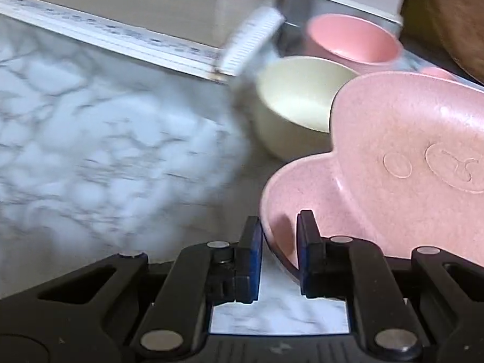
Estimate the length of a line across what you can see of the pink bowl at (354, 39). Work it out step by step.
Actual span: about 11.3 cm
Edge pixels: (307, 27), (398, 59)
Span in the image = sqrt((398 - 307)^2 + (59 - 27)^2) = 96 px
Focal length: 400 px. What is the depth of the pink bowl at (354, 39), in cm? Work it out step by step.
Depth = focal length * actual span / span in the image = 400 * 11.3 / 96 = 47.1 cm
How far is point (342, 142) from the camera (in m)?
0.205
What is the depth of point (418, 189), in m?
0.213
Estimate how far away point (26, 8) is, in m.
0.393
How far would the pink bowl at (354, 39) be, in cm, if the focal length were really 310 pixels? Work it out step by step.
Depth = focal length * actual span / span in the image = 310 * 11.3 / 96 = 36.5 cm
